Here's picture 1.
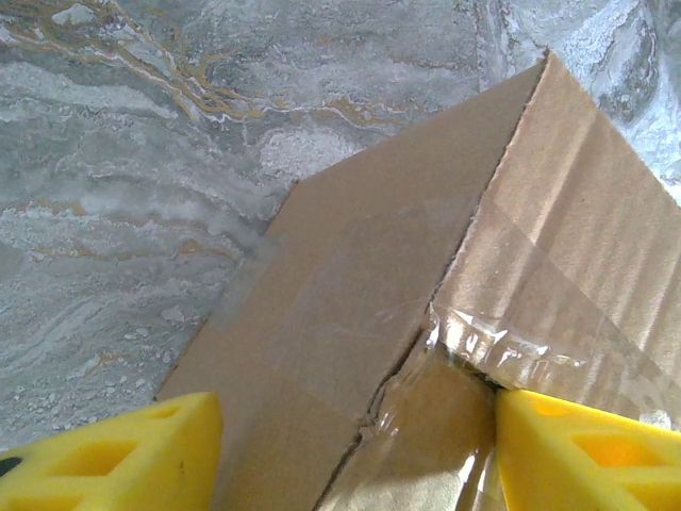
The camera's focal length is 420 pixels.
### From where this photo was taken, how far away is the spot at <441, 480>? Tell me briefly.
Maybe 8.2 centimetres.

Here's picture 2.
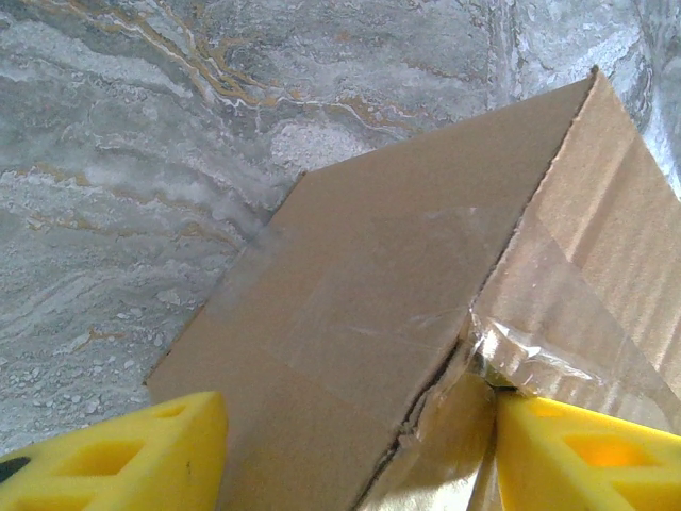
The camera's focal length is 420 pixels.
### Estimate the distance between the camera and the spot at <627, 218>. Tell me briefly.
Its depth is about 9.8 centimetres.

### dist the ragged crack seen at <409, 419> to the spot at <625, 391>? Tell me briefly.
It comes to 6.8 centimetres.

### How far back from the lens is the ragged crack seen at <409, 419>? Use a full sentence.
The camera is 7.0 centimetres from the ragged crack seen at <409, 419>.

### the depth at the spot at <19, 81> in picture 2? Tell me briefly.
Approximately 16.8 centimetres.

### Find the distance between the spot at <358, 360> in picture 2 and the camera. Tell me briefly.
Looks like 8.9 centimetres.

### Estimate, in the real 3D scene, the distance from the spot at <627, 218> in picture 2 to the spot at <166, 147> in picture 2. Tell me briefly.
roughly 18.6 centimetres

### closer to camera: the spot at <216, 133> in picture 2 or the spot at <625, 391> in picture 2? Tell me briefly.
That's the spot at <625, 391> in picture 2.

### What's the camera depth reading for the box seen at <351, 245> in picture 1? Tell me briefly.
12.3 centimetres or so.

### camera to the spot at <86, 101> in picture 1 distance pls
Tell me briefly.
It's roughly 18.8 centimetres from the lens.

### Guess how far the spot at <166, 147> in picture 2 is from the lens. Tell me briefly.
About 19.7 centimetres.

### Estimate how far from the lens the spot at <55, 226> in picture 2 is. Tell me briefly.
17.6 centimetres, roughly.

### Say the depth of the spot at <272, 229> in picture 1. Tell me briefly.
It's roughly 21.4 centimetres from the lens.

